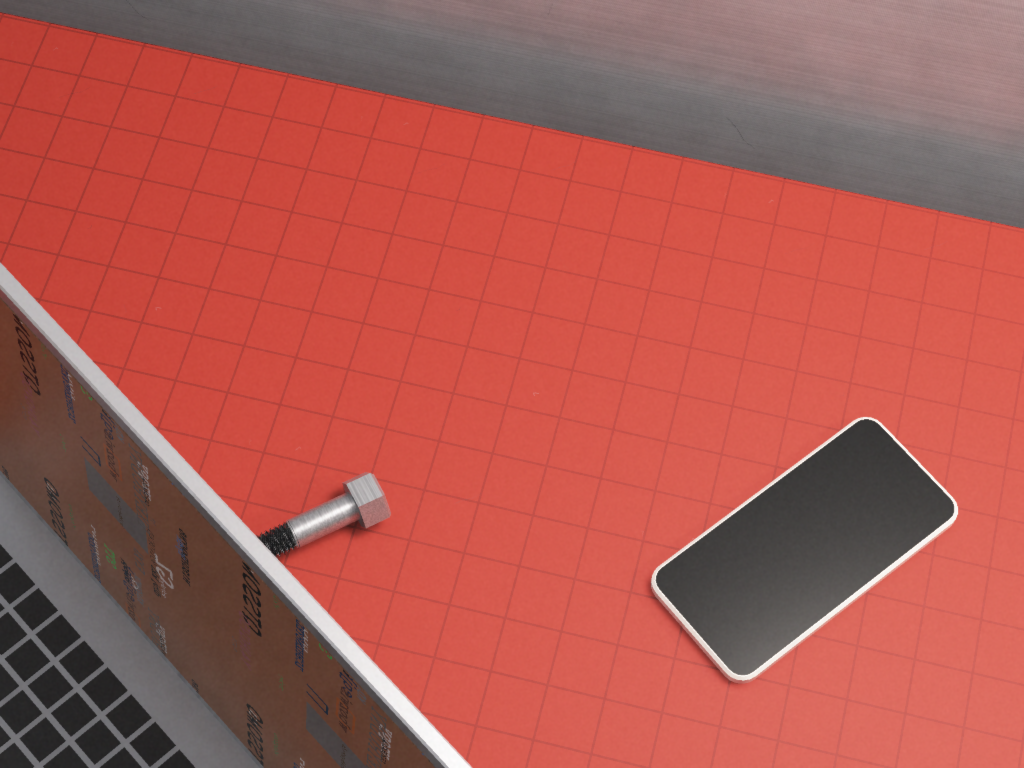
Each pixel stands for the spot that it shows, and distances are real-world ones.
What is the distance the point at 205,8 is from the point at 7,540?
1.210 feet

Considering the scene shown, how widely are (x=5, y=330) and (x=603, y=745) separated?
353 mm

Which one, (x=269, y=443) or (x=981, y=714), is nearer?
(x=981, y=714)

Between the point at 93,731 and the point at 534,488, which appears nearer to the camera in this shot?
the point at 93,731

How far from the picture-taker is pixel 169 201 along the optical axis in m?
1.18

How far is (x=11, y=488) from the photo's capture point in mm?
1086

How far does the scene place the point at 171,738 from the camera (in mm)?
1025

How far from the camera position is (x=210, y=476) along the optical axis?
1102mm

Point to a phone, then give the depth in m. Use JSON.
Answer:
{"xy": [803, 549], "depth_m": 1.075}

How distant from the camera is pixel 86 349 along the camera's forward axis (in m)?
1.14

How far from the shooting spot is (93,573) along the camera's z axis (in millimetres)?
1052

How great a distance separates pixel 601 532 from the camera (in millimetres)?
1088

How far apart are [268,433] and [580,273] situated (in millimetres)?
193

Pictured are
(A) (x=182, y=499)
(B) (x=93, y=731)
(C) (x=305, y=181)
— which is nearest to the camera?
(A) (x=182, y=499)

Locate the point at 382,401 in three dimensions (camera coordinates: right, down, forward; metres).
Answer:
(-0.069, 0.009, 1.122)

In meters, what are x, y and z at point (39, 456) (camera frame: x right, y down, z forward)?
(-0.225, 0.035, 1.002)

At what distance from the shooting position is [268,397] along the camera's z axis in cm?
112.3

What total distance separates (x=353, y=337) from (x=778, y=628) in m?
0.28
